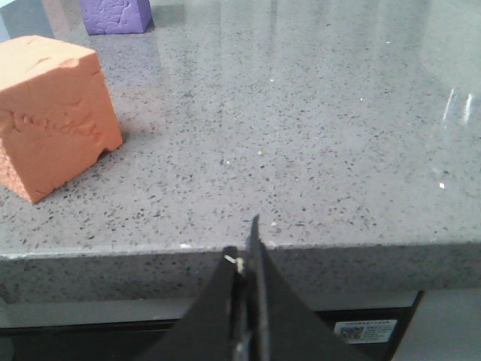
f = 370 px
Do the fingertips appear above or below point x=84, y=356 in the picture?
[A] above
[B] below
[A] above

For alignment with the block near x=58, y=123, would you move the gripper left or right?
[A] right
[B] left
[B] left

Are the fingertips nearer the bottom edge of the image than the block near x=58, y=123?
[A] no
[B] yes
[B] yes

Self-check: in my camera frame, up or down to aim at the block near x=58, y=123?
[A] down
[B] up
[B] up

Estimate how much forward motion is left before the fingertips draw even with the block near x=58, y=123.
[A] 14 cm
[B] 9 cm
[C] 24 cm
[B] 9 cm

